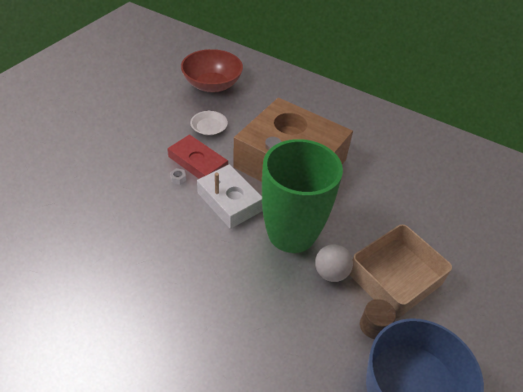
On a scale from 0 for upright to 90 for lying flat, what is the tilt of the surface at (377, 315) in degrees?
90 degrees
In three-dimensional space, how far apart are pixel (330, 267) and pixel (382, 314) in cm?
7.4 centimeters
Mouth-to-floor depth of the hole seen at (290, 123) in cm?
2.4 centimeters
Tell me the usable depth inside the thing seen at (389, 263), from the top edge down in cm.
2.9 centimeters
